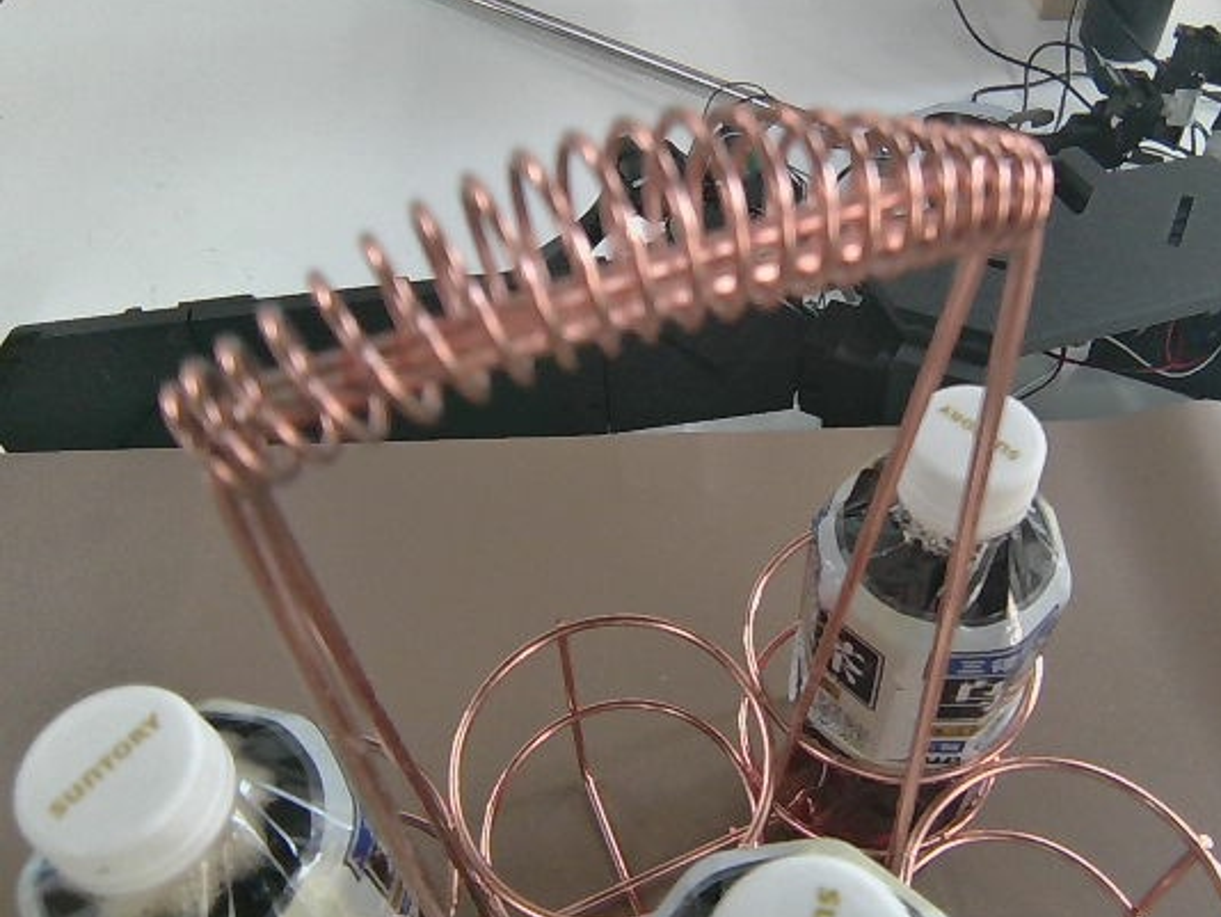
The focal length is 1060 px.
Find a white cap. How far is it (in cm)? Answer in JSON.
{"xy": [124, 783], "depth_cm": 19.2}
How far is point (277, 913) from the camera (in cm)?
22.0
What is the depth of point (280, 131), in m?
0.832
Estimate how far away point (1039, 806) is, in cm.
38.4
